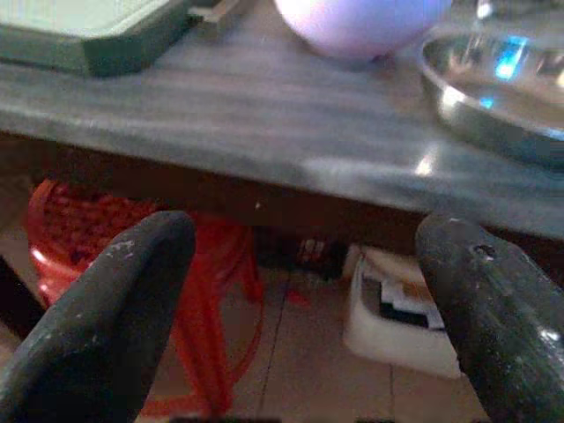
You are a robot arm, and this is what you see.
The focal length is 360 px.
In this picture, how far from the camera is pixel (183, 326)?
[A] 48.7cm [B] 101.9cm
A
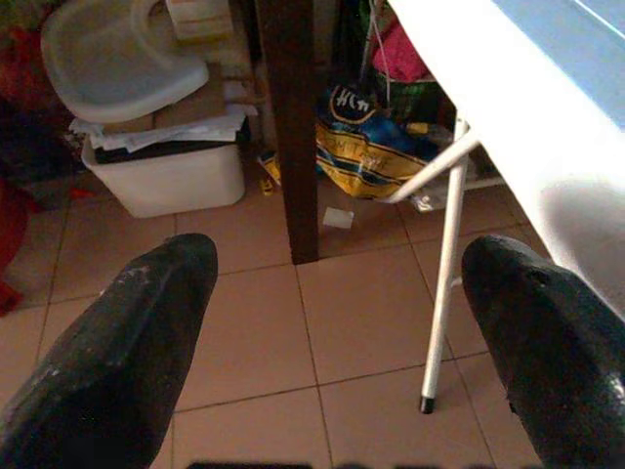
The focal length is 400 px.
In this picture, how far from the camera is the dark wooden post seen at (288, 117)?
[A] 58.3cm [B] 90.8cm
A
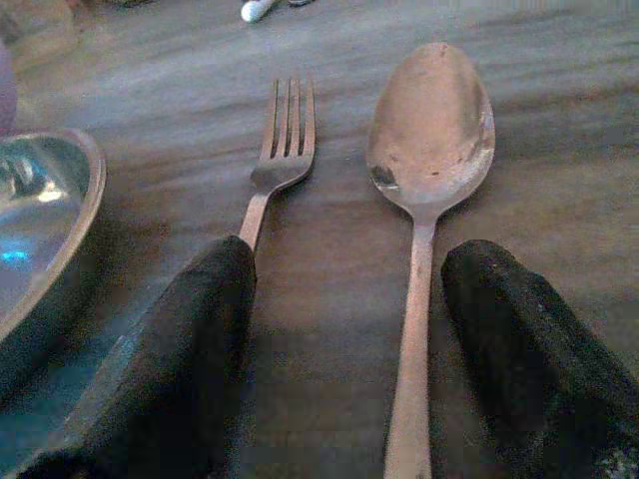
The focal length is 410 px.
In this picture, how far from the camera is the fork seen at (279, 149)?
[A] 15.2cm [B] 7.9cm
A
